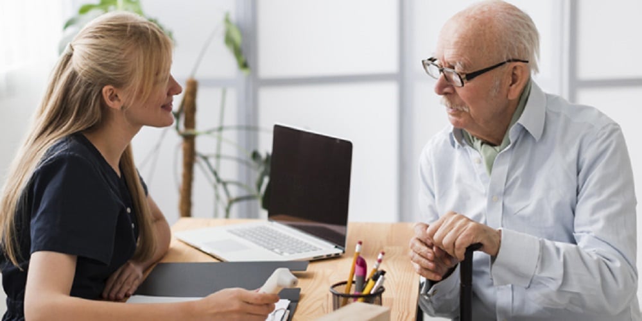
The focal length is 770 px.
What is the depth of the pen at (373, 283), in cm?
135.5
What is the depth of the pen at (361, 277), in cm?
134.5
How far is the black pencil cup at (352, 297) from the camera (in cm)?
132.9
